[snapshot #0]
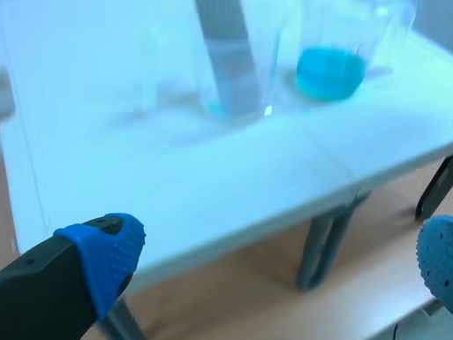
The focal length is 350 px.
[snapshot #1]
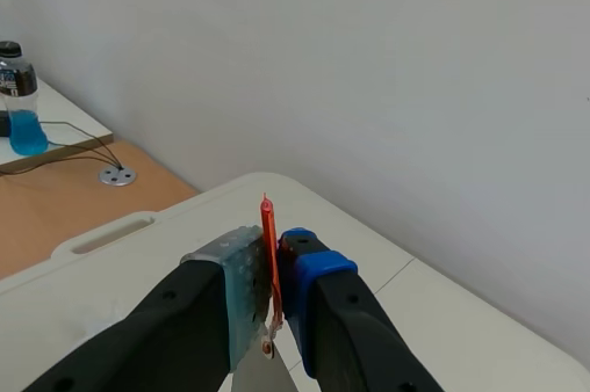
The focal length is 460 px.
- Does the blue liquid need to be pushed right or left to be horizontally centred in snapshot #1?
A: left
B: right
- B
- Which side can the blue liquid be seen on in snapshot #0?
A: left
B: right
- B
